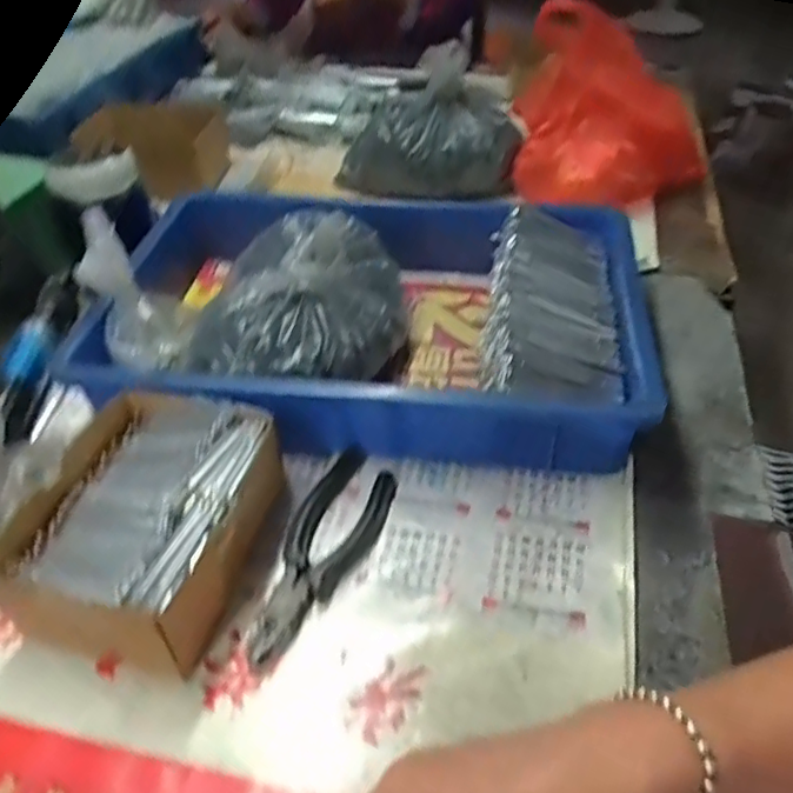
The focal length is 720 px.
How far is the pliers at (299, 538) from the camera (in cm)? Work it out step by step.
Edge pixels: (388, 470), (249, 665)
Real span across the view ≈ 16.1 cm
Span in the image = √((388 − 249)² + (665 − 470)²) = 239 px
Distance = focal length × real span / span in the image = 720 × 16.1 / 239 = 48.5 cm
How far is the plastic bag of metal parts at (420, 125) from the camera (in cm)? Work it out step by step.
Edge pixels: (351, 144), (522, 144)
Real span across the view ≈ 19.1 cm
Span in the image = 522 − 351 = 171 px
Distance = focal length × real span / span in the image = 720 × 19.1 / 171 = 80.4 cm
